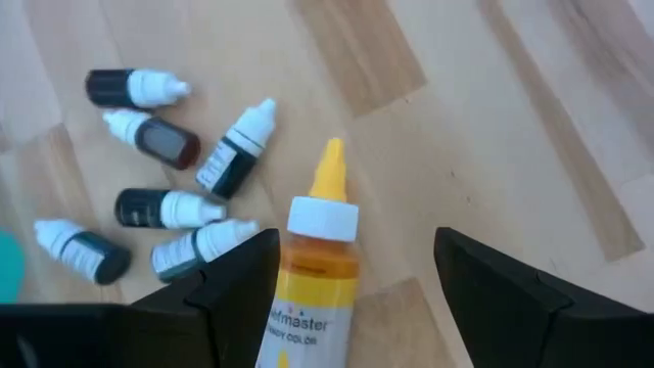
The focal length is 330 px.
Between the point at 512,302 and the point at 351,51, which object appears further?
the point at 351,51

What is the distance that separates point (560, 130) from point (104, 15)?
234 millimetres

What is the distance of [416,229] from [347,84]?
0.07m

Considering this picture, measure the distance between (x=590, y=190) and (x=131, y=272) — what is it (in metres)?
0.21

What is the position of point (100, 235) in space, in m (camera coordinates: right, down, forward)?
(-0.117, 0.025, 0.167)

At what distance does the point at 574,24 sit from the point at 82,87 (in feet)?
0.80

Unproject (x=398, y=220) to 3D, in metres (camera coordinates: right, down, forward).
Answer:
(0.030, 0.015, 0.146)

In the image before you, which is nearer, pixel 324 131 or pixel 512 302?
pixel 512 302

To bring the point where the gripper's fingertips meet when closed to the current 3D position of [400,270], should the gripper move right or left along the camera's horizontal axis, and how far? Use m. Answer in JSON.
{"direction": "right", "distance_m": 0.021}

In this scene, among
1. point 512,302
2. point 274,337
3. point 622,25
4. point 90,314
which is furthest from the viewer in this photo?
point 622,25

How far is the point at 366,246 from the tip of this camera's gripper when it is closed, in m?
0.04

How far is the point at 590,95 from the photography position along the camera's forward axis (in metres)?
0.14

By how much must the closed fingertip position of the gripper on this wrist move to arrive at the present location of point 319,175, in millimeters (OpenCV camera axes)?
(-14, -24, 31)

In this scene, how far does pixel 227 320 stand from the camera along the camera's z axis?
66 millimetres

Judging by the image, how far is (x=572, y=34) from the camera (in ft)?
0.46

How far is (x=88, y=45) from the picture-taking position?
0.583ft

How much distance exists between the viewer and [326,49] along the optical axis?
15.7 cm

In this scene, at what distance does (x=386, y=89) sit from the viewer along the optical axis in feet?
0.50

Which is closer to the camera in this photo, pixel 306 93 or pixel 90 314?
pixel 90 314

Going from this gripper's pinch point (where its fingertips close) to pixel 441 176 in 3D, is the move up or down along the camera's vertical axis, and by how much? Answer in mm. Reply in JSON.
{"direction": "up", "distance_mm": 24}

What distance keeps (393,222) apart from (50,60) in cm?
20.4

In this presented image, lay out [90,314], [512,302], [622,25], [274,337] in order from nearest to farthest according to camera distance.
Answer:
[90,314], [512,302], [274,337], [622,25]

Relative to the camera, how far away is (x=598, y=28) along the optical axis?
0.14 m

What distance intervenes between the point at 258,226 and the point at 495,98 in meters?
0.12

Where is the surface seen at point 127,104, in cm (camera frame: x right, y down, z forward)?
(-9.7, -4.0, 15.8)

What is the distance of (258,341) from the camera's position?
8.5 centimetres

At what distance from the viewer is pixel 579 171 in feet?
0.45
